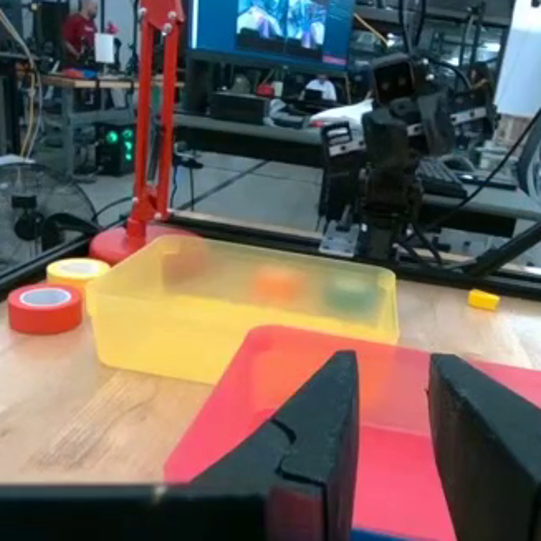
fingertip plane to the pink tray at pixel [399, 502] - 7.0 inches
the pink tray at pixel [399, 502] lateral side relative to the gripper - Right
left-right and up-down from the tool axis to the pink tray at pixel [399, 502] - 1.1 inches right / 7.8 inches down
